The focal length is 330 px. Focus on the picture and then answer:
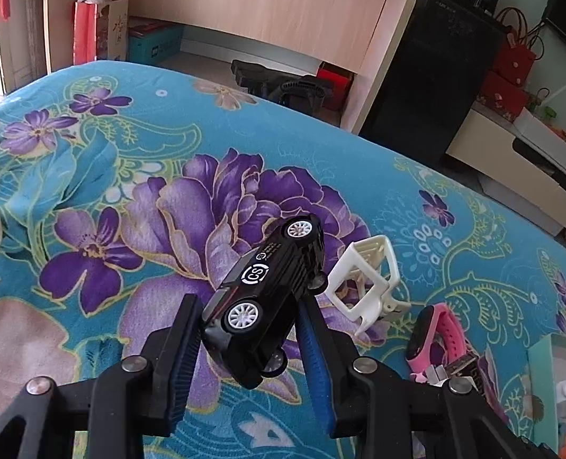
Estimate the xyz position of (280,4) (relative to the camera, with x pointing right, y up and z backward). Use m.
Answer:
(0.014, 0.877, -1.052)

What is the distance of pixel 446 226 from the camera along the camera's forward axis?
0.960 feet

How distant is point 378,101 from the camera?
1119 millimetres

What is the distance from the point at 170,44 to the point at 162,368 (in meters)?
1.595

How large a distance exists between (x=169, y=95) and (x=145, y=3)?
1.268m

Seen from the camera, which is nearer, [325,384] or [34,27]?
[325,384]

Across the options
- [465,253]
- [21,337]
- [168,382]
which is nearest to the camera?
[168,382]

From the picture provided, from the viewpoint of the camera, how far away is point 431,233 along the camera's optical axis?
279 mm

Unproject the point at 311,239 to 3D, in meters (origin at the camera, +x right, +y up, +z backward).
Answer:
(0.011, -0.004, -0.126)

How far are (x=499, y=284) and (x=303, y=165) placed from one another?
0.228 meters

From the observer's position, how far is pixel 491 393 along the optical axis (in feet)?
0.629

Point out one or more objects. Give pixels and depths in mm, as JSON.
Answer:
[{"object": "black toy car", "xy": [266, 294], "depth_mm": 106}, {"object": "black cabinet", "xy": [424, 82], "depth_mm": 1004}]

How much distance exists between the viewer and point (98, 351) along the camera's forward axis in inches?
5.52

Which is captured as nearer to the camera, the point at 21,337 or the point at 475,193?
the point at 21,337

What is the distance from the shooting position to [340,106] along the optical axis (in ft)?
4.174

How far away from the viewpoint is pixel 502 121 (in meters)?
1.102

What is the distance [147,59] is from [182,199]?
4.251 ft

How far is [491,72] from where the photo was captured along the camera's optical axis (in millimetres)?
1046
